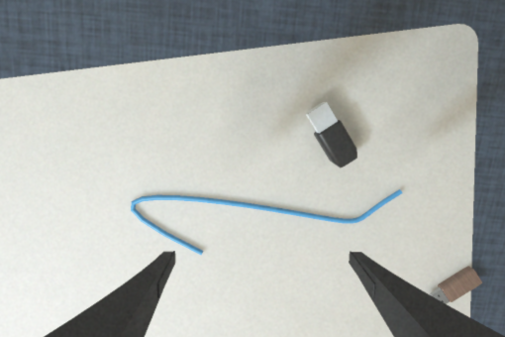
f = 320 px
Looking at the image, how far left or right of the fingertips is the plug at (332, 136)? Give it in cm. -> 5.0 centimetres right.
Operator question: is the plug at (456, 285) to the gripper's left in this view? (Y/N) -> N.
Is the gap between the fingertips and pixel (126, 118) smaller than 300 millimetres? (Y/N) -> Y.
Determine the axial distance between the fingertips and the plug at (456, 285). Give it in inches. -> 2.6 inches.
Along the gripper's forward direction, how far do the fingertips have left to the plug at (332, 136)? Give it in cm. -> 5.4 centimetres.
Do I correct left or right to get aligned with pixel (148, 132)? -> Left.
